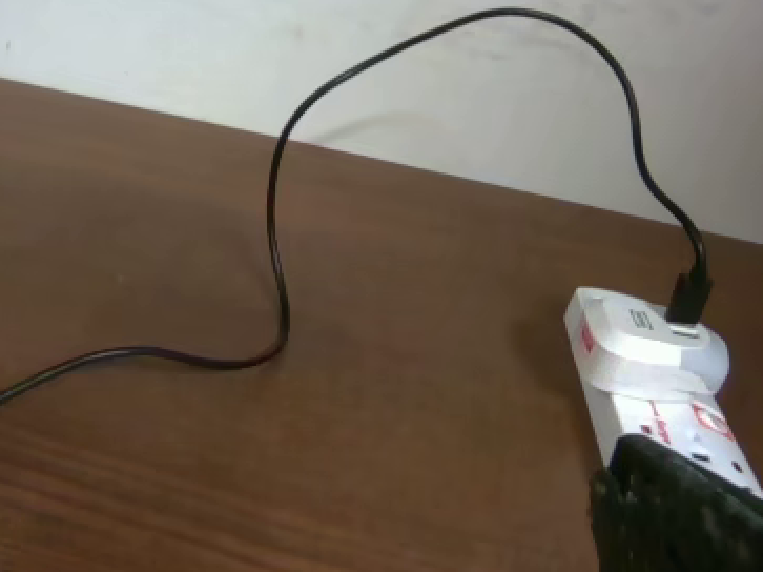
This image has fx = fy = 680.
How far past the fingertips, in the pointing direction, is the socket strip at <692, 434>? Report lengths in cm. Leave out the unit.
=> 18.4
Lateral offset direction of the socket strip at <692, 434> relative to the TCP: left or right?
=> right
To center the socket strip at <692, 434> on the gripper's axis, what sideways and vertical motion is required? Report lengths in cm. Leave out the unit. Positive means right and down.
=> (19.7, 16.3)
